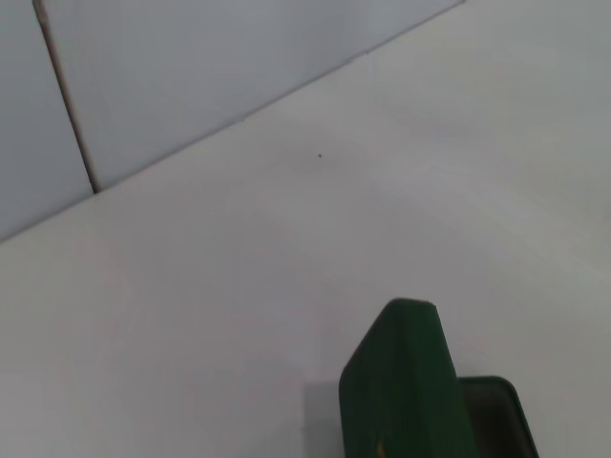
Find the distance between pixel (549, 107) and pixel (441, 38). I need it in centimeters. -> about 12.3 centimeters
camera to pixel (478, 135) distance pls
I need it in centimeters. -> about 42.1 centimeters
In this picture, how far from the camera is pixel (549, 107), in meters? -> about 0.447 meters
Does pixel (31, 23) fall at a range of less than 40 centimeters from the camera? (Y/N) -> Y
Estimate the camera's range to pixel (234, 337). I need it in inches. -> about 11.7 inches
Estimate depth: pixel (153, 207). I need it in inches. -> about 14.4 inches
